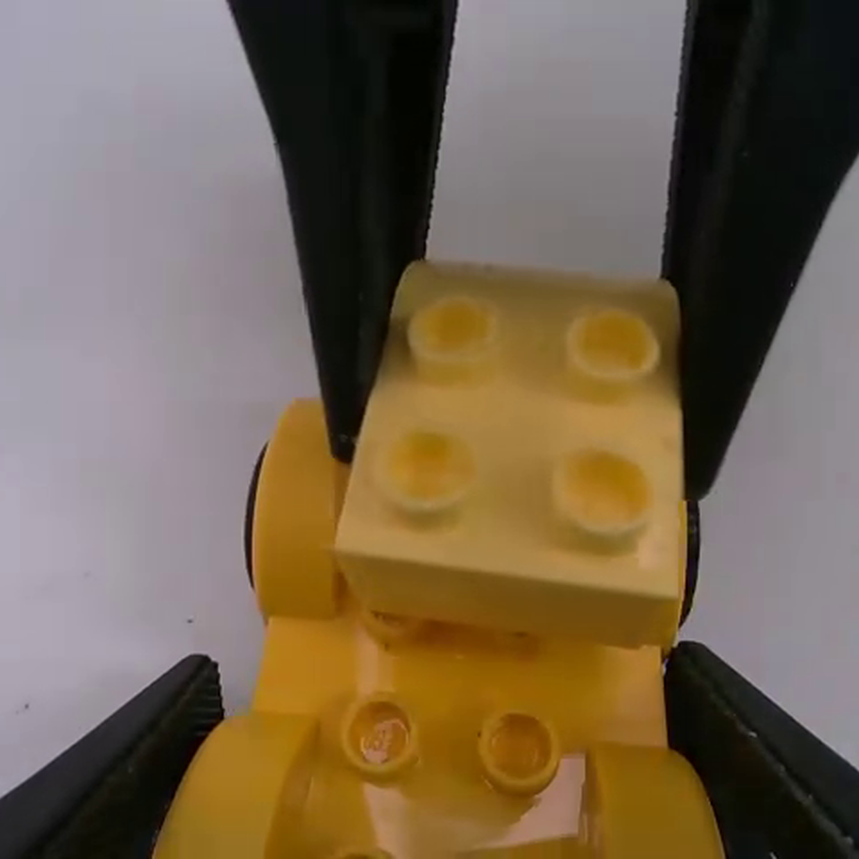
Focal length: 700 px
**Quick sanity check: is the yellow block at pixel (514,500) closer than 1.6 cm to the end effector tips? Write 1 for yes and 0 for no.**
0

